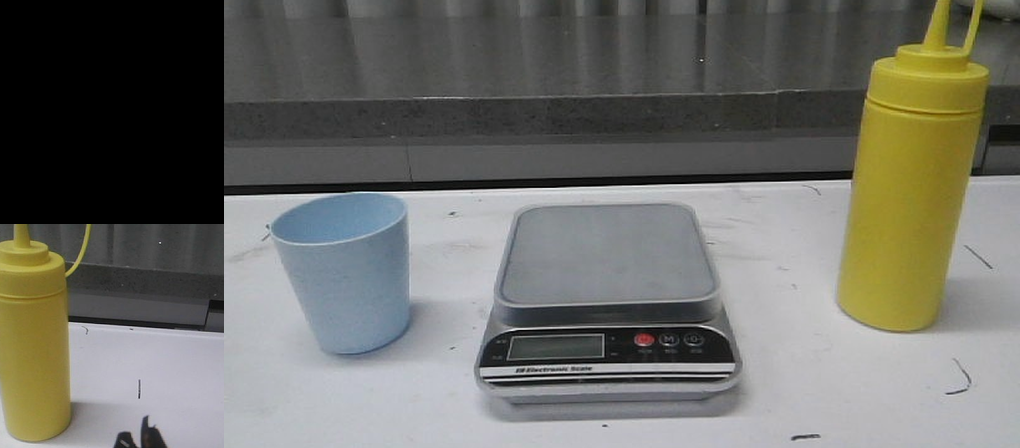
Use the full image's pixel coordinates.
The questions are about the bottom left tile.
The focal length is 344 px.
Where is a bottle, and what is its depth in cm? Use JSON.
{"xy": [31, 339], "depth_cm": 26.5}
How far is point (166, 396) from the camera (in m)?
0.398
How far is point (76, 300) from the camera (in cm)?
52.2
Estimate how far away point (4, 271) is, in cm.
23.8
